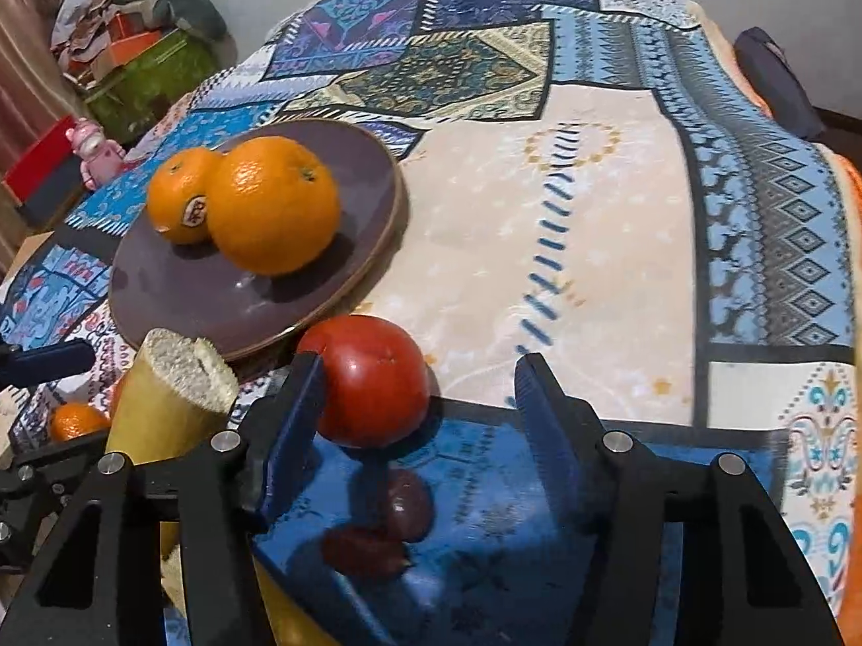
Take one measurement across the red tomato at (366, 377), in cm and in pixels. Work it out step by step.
Actual size ~ 4.5 cm
Edge pixels: (350, 315), (385, 446)
Size in the image = sqrt((385 - 350)**2 + (446 - 315)**2) = 136 px
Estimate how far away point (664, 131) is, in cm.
17.9
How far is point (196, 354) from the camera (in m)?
0.105
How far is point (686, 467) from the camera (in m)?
0.063
